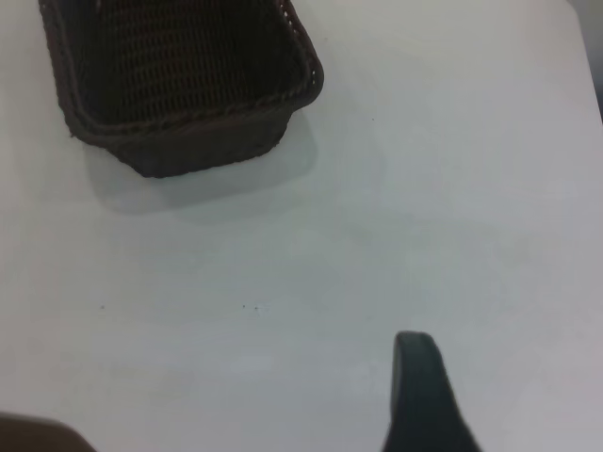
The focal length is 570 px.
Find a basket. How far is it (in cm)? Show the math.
Position in the image: (189, 141)
Edges: (56, 88), (321, 88)
Size in pixels = 321 - 56 = 265 px
Real size: about 18.6 cm
Distance = focal length * real size / size in pixels = 570 * 18.6 / 265 = 40.0 cm
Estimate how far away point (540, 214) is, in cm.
52.6
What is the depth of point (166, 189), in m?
0.50
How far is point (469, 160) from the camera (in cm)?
55.0
